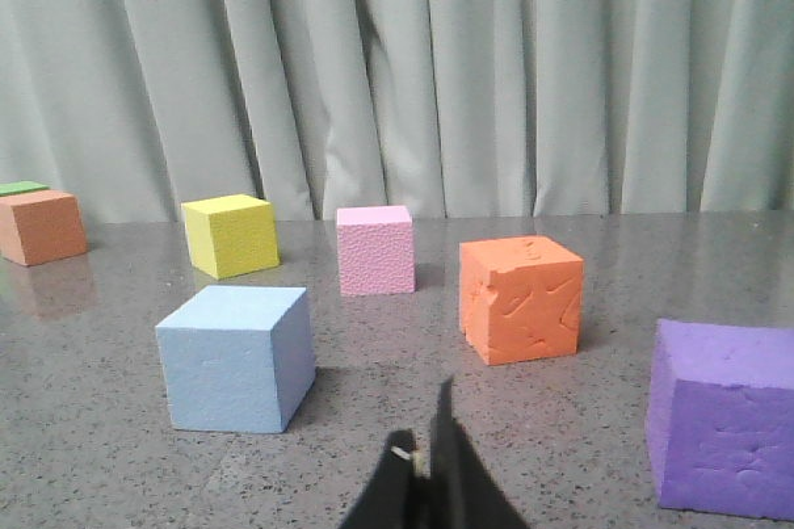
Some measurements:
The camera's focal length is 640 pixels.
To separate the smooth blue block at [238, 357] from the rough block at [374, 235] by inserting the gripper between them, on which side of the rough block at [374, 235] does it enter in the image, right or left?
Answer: left
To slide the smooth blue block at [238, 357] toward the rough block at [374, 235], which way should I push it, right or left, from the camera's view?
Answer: right
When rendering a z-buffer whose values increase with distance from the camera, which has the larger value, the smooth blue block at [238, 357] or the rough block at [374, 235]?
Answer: the rough block
